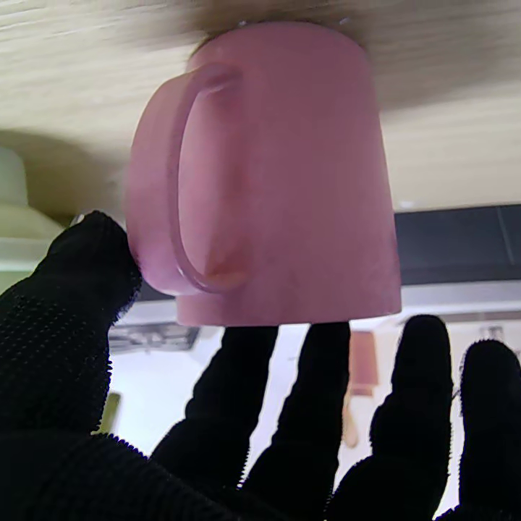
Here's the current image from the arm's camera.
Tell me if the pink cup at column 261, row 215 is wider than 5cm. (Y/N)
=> Y
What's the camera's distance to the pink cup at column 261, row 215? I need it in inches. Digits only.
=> 4.0
